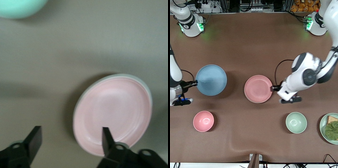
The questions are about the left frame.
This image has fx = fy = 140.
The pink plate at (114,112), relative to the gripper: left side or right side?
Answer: right
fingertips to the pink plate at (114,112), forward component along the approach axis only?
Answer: 15.2 centimeters from the fingertips.
